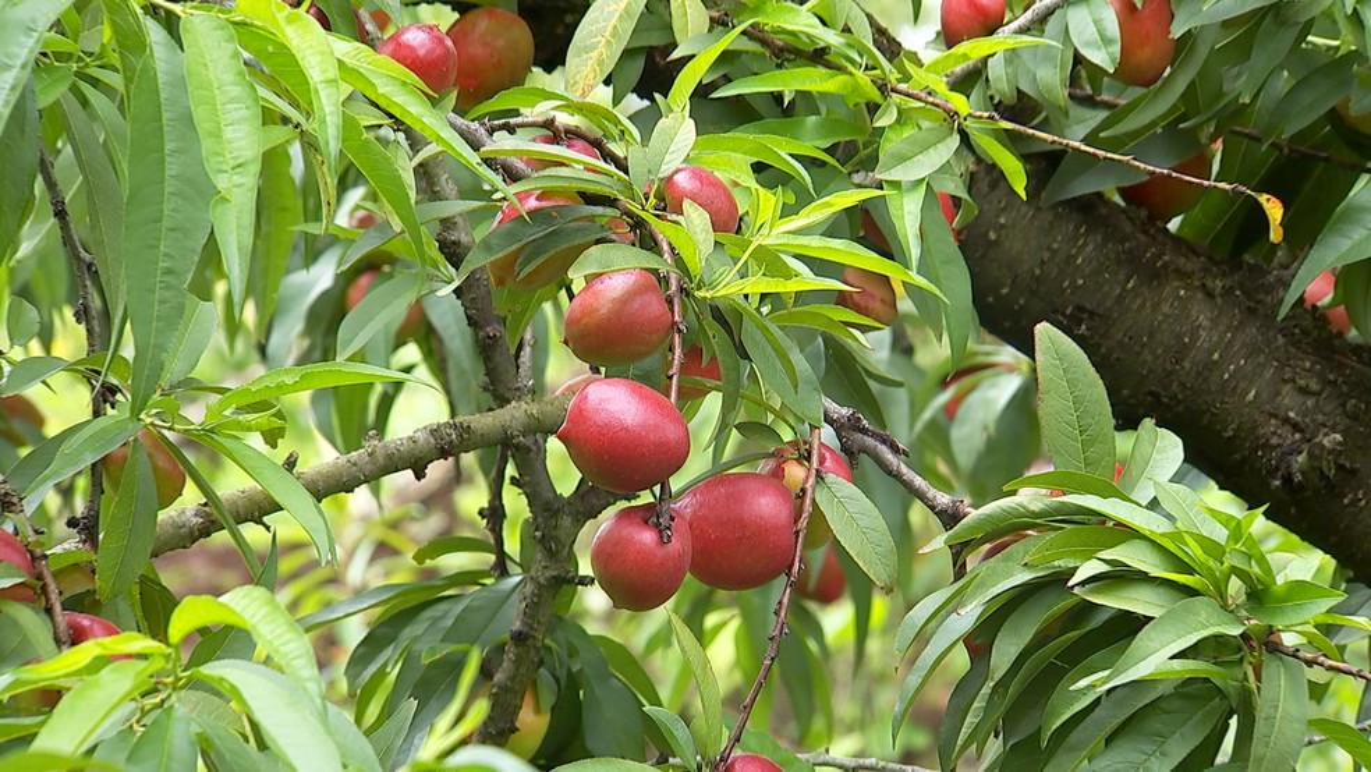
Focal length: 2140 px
Prompt: How far away from the viewer does the small twig at column 985, row 116 sit? Roughly is fine.
Response: 1058mm

Prompt: Give me the difference in range between the spot at pixel column 1173, row 303 and the green leaf at column 162, row 209, the first being farther. Roughly is fine.
Response: 510mm

Prompt: depth from camera for the cluster of nectarines at column 718, row 534
Roughly is fine.
Response: 942mm

